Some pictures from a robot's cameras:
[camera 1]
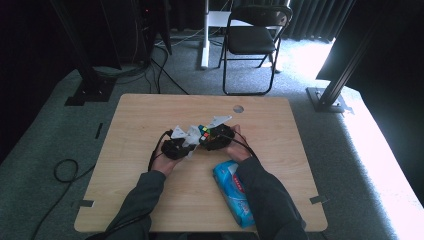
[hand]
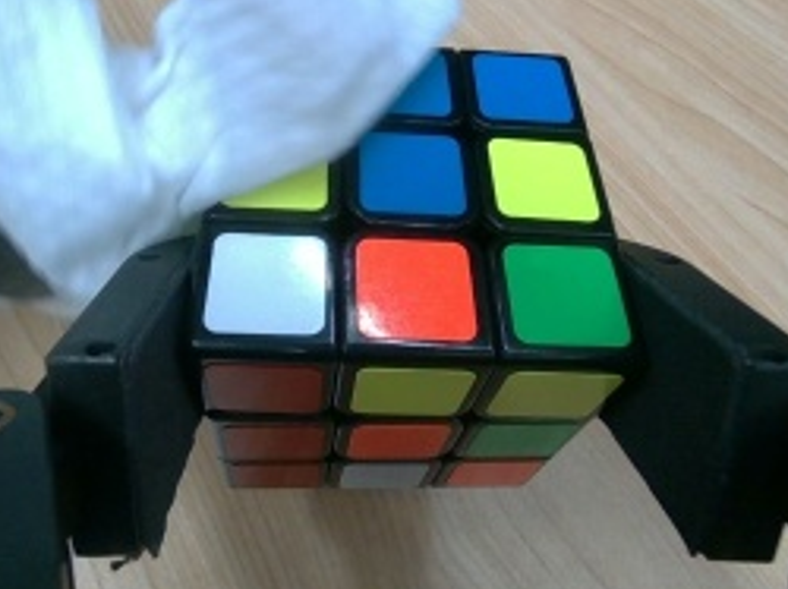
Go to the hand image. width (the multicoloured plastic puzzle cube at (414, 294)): 5 cm
